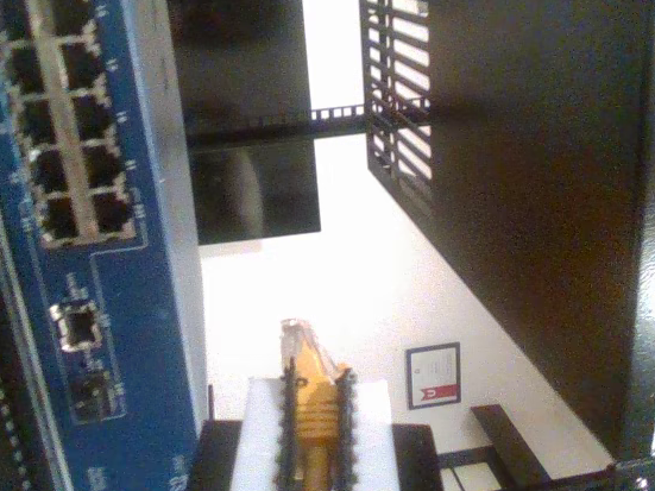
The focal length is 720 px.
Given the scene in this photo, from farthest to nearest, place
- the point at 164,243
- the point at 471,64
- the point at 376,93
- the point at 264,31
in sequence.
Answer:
the point at 264,31
the point at 376,93
the point at 471,64
the point at 164,243

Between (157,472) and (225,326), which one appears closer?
(157,472)

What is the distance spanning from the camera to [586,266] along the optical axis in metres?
0.27

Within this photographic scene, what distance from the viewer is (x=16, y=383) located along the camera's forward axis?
212mm

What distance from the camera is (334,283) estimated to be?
10.138 ft

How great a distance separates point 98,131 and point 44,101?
0.050ft

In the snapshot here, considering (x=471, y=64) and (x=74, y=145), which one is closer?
(x=74, y=145)

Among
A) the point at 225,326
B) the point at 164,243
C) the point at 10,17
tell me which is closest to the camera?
the point at 10,17

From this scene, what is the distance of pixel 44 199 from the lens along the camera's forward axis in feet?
0.66

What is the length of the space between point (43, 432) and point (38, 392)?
0.01m

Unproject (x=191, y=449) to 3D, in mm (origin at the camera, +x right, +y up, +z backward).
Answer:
(-45, -67, -241)

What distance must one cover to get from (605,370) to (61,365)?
190 mm

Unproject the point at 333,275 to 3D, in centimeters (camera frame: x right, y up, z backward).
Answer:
(2.5, -12.7, -307.7)

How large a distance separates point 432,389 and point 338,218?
0.92m

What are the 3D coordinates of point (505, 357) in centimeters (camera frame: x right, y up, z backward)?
(80.1, -50.2, -327.4)

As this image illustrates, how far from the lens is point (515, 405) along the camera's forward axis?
10.997 feet

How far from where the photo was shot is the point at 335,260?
10.024 feet

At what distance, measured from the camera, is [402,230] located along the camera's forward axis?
304.2cm

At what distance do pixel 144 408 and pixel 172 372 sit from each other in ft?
0.05

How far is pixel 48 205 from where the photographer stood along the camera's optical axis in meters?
0.20

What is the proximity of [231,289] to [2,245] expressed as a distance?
287.5 cm

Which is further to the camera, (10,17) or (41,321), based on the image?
(41,321)

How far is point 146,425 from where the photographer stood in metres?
0.23
